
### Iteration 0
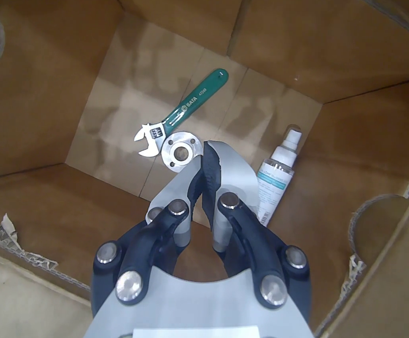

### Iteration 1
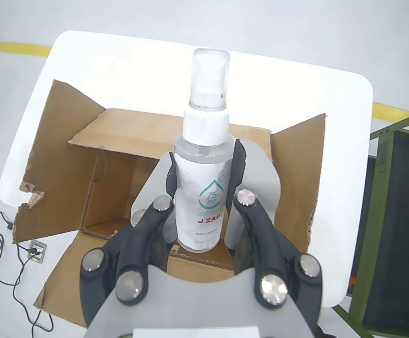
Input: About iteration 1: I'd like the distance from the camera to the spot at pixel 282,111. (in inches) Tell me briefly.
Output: The spot at pixel 282,111 is at a depth of 19.2in.
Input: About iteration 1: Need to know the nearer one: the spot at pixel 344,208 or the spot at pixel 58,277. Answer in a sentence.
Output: Depth-wise, of the spot at pixel 344,208 and the spot at pixel 58,277, the nearer is the spot at pixel 58,277.

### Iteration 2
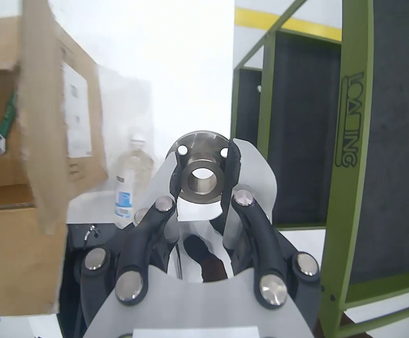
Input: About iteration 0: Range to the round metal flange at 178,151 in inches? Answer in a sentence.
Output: The z-distance from the camera to the round metal flange at 178,151 is 10.2in.
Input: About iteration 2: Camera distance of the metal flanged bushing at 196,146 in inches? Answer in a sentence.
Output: The z-distance from the camera to the metal flanged bushing at 196,146 is 5.0in.
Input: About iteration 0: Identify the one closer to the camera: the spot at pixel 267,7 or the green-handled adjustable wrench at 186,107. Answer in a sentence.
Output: Depth-wise, of the spot at pixel 267,7 and the green-handled adjustable wrench at 186,107, the nearer is the spot at pixel 267,7.
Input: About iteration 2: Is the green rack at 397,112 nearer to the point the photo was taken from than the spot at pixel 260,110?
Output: Yes.
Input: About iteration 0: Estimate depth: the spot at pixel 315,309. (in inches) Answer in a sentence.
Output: From the lens, the spot at pixel 315,309 is about 5.5in away.
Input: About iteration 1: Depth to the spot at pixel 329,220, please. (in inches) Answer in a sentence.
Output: By my estimate, the spot at pixel 329,220 is 17.7in from the camera.
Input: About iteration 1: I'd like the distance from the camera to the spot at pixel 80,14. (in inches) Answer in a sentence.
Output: By my estimate, the spot at pixel 80,14 is 52.4in from the camera.
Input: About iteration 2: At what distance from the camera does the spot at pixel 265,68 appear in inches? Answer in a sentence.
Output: The camera sees the spot at pixel 265,68 at a depth of 23.5in.
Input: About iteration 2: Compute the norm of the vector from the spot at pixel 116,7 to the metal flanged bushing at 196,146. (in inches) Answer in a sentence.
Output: The distance of the spot at pixel 116,7 from the metal flanged bushing at 196,146 is about 16.5in.
